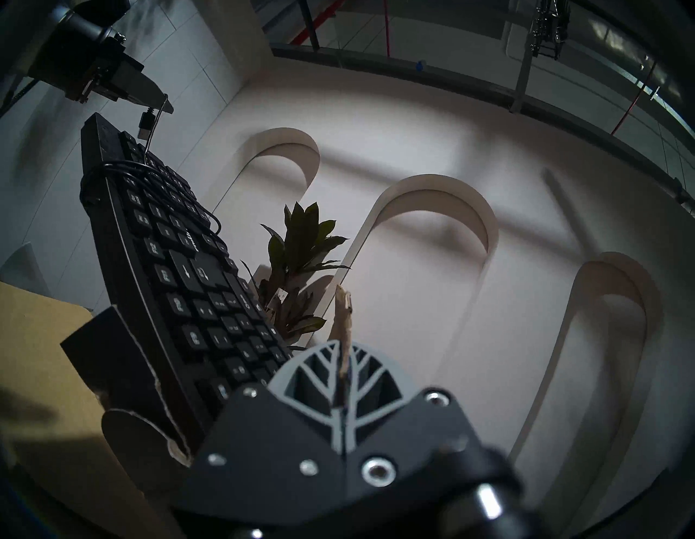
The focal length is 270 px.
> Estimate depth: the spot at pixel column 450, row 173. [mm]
1705 millimetres
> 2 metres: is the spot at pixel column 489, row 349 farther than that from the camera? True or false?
false
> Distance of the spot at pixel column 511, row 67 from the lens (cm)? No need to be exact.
290 centimetres
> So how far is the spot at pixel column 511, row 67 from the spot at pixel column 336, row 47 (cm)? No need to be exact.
270 centimetres
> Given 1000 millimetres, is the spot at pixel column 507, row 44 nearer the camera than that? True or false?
false
